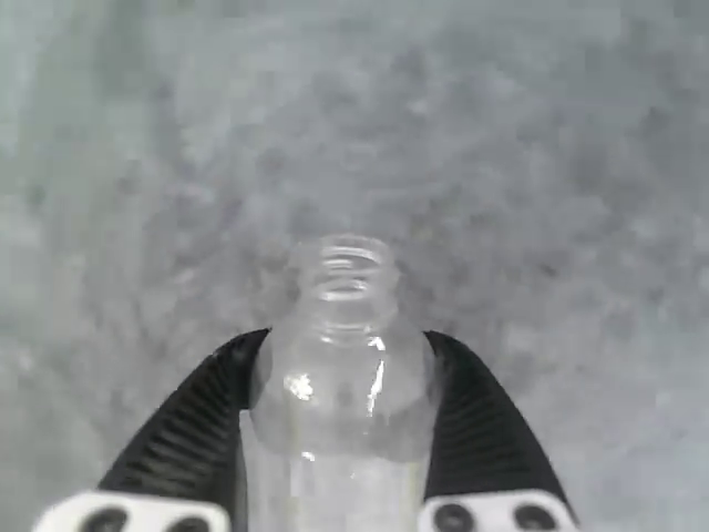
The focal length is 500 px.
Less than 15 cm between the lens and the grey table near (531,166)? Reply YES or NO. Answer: YES
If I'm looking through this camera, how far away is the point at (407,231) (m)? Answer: 0.118
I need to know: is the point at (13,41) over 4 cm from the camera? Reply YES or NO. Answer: YES
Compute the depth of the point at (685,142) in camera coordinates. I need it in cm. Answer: 10.9
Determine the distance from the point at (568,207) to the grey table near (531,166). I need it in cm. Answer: 1.4
